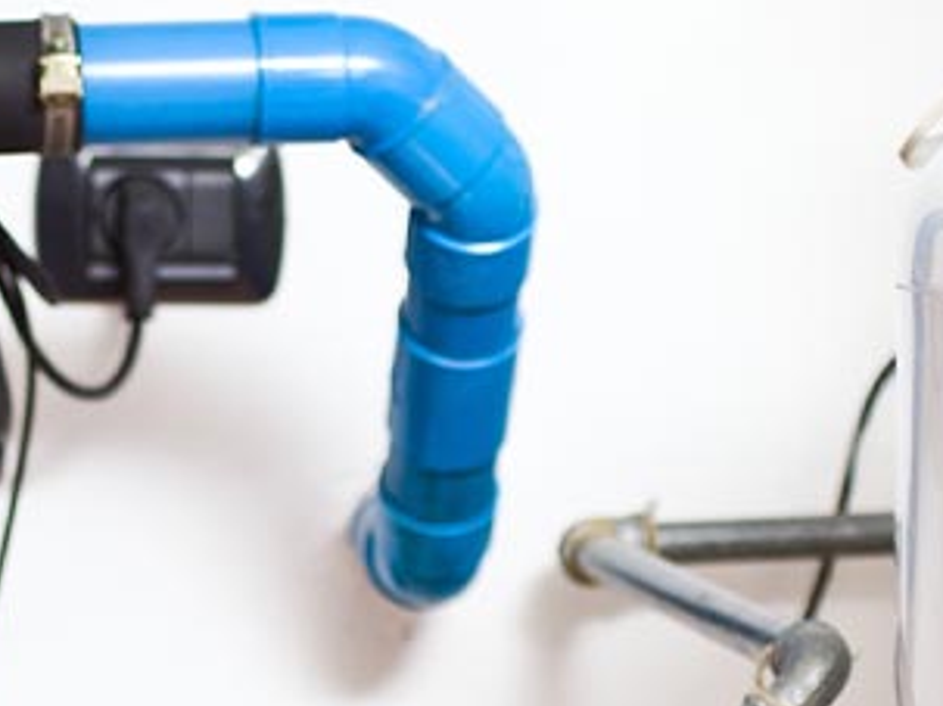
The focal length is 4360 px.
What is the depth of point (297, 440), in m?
2.101
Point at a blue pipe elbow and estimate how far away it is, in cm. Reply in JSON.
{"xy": [437, 247], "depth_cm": 190.9}
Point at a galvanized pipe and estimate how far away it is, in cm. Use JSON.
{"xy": [776, 685], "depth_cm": 179.0}
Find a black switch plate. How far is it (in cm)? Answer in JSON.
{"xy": [203, 231], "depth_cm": 204.4}
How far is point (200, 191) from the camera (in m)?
2.037
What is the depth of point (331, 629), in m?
2.113
